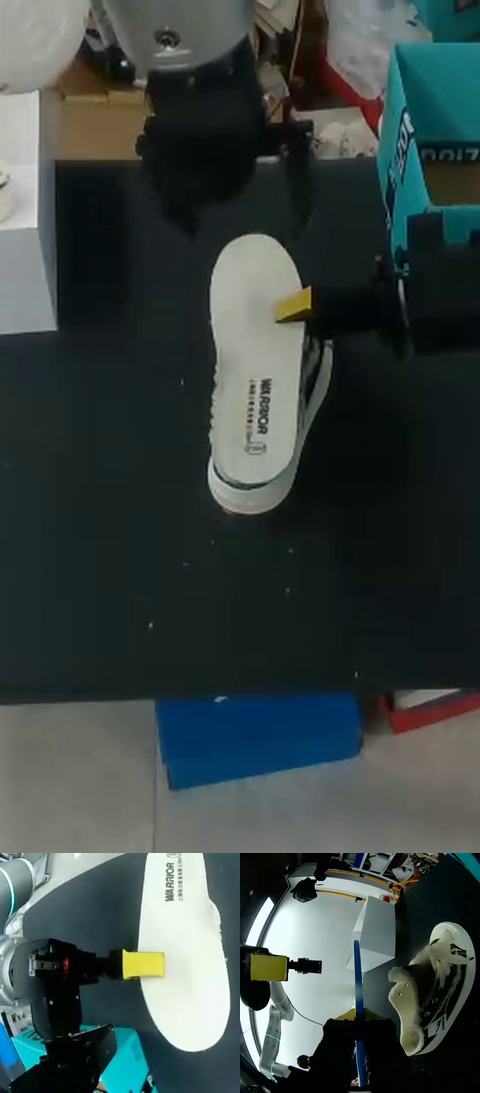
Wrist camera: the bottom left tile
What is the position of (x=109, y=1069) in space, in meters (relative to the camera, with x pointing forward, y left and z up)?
(0.285, 0.030, -0.170)

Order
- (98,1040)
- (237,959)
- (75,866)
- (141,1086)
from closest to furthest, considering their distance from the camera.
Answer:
(98,1040)
(237,959)
(141,1086)
(75,866)

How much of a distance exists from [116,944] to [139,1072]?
29.1 cm

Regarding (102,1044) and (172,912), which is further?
(172,912)

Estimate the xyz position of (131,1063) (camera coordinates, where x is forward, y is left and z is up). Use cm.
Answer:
(34.7, -1.2, -19.1)

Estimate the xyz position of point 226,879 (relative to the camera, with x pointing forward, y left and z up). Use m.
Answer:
(0.242, -0.179, 0.172)

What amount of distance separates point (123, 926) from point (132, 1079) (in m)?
0.32

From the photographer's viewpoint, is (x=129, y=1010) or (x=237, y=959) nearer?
(x=237, y=959)

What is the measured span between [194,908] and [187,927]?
0.069 feet

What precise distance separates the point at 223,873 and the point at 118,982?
31.2 centimetres

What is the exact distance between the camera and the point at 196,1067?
1.128 feet

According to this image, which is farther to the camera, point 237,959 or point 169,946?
point 237,959

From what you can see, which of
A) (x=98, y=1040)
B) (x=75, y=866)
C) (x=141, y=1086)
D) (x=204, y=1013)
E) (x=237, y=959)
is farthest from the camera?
(x=75, y=866)

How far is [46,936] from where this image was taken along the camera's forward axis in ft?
1.66

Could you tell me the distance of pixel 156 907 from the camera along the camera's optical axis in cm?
16.7

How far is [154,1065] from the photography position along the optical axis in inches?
15.62

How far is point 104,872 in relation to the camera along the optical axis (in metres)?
0.37

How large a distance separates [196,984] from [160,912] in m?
0.08

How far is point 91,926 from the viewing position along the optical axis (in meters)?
0.41

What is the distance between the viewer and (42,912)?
50.8cm

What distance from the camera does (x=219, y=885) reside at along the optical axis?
0.25 meters

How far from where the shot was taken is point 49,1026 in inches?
6.43

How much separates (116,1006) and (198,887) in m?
0.32
